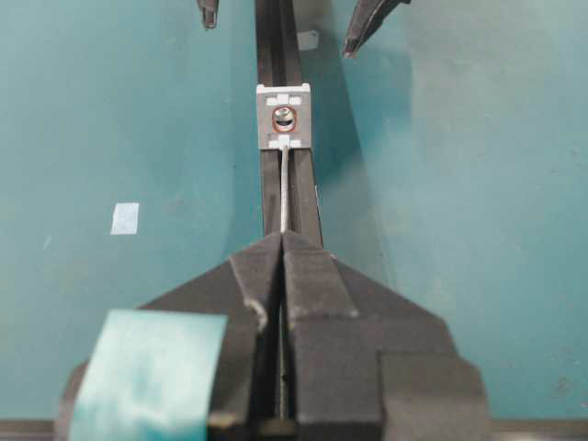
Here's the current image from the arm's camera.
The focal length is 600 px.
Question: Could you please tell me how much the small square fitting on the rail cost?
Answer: The photo can't show its price.

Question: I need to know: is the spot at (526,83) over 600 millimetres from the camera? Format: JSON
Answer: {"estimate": false}

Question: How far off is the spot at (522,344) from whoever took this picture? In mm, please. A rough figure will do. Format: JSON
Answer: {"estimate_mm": 217}

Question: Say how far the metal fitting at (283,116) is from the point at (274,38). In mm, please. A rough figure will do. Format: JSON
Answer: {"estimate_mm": 81}

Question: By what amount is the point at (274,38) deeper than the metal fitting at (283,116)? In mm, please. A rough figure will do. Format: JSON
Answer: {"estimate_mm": 65}

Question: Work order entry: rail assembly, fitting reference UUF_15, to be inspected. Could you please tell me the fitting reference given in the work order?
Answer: UUF_15

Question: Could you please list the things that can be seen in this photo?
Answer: A dark grooved rail with a cable along it, a small square fitting, a flat work surface, pieces of tape and parts of a dark gripper are in view.

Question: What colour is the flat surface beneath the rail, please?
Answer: The surface is a blue-green teal colour.

